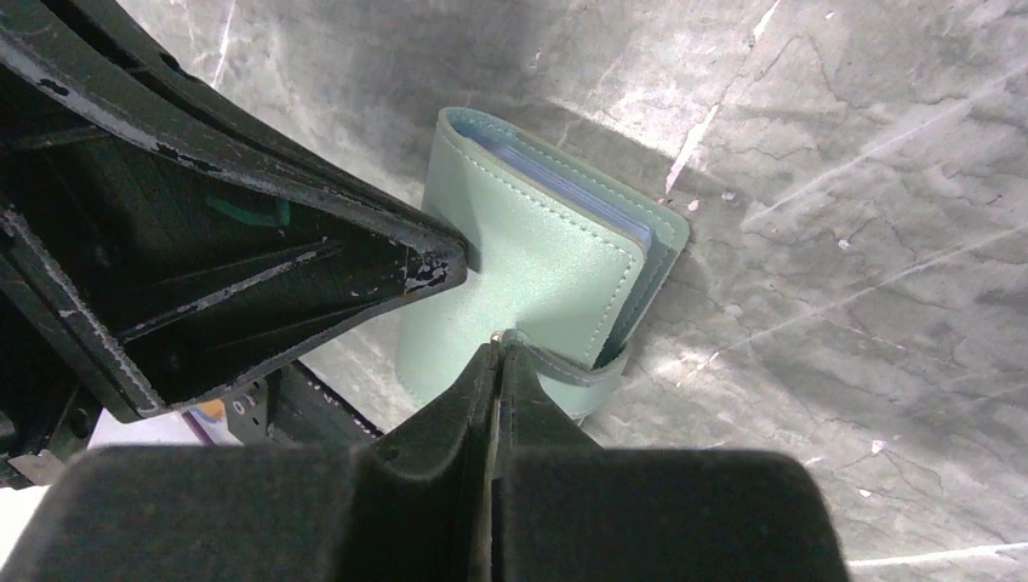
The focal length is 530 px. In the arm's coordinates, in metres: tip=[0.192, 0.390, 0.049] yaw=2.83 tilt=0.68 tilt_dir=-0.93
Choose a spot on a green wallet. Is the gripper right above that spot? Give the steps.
Green wallet: at (576, 243)
Spot straight below the gripper: (566, 301)
Gap right in the image ≈ 0.017 m
Gap up in the image ≈ 0.035 m
Image right, in the arm's axes = (cos(yaw), sin(yaw)) = (cos(2.83), sin(2.83)) = (-0.952, 0.307)
Image up, in the arm's axes = (-sin(yaw), cos(yaw)) = (-0.307, -0.952)
Move = gap right · image right + gap up · image up = 0.017 · (-0.952, 0.307) + 0.035 · (-0.307, -0.952) = (-0.027, -0.028) m
New position = tip + move = (0.192, 0.390) + (-0.027, -0.028) = (0.165, 0.362) m
Length of the move = √((-0.027)² + (-0.028)²) = 0.039 m
Lined up (within 0.02 m)? 0.039 ≥ 0.02, so no
